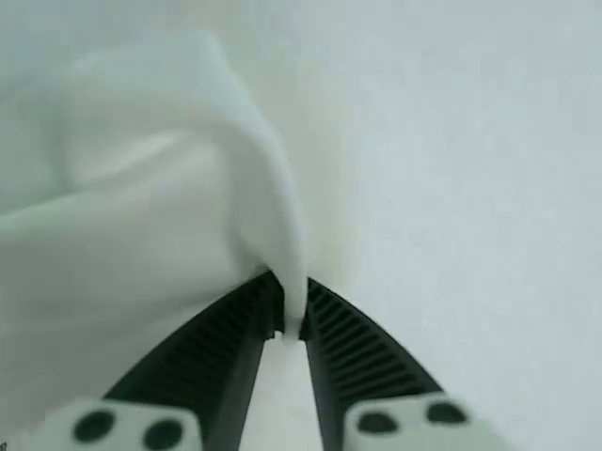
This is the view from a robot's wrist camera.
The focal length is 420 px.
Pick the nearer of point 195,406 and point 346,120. That's point 195,406.
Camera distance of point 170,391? Looks like 85 mm.
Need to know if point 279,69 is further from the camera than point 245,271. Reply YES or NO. NO.
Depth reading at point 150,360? The camera is 93 mm from point 150,360.
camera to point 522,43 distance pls Approximately 106 mm.
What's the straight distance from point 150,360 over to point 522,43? Looks like 116 mm.
